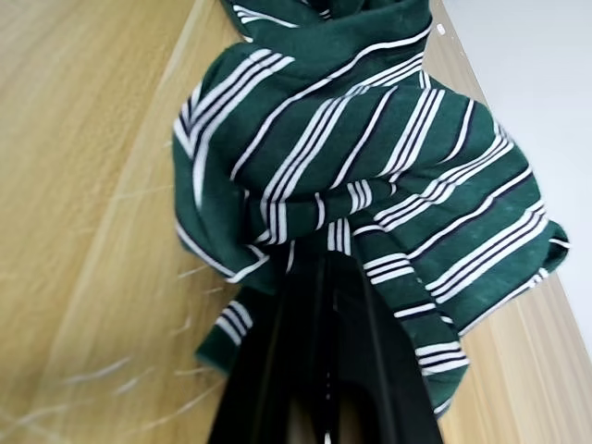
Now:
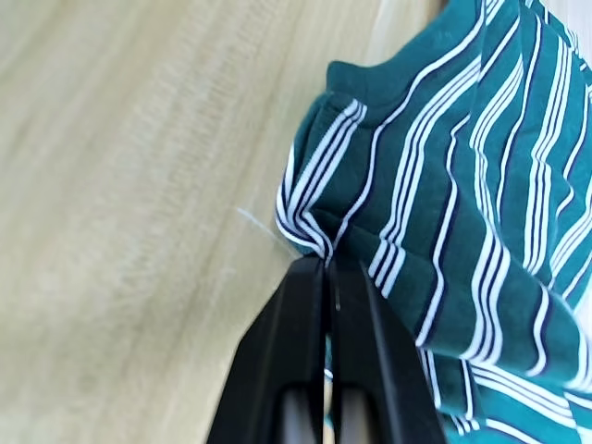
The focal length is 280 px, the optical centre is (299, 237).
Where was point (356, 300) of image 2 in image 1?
on the gripper
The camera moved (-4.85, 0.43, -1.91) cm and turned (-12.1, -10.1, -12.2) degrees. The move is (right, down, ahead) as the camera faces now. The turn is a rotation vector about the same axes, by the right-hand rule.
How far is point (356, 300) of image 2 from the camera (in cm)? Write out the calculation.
In image 1: it moves with the camera, so can't triangulate
Depth by eye ~ 6.7 cm
